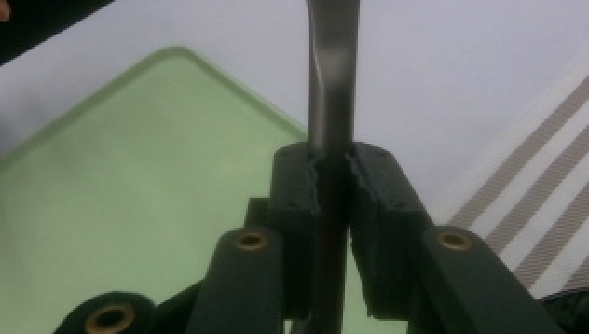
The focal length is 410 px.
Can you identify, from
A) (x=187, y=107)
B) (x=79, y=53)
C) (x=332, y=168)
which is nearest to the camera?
(x=332, y=168)

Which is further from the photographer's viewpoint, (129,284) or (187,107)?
(187,107)

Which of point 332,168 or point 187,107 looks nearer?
point 332,168

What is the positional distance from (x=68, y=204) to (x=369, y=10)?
1.081 feet

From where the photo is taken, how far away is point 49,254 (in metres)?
0.311

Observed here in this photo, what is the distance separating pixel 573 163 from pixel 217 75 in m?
0.292

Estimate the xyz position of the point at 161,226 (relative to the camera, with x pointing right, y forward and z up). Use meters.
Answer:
(-0.099, 0.302, -0.044)

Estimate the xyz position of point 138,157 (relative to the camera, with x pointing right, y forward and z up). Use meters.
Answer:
(-0.134, 0.348, 0.008)

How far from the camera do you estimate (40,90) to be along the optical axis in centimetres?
44.4

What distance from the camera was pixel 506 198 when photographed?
25.8 centimetres

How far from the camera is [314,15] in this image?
0.076 m

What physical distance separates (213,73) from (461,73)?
0.727 feet

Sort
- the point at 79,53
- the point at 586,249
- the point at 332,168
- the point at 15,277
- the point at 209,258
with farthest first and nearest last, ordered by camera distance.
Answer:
the point at 79,53, the point at 15,277, the point at 209,258, the point at 586,249, the point at 332,168

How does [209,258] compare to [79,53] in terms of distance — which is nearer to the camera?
[209,258]

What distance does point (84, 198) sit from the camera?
33.5 cm

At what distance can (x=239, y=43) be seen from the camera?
413mm

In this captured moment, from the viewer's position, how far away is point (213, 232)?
0.952ft

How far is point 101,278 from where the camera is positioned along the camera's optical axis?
0.289 m

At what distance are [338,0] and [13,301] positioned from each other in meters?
0.330

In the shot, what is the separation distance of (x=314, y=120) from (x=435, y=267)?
0.117 ft

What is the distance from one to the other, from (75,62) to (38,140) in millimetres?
123

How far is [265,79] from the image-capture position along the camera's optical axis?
0.374 meters

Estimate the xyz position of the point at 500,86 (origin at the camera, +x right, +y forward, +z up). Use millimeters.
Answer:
(159, 310, 62)
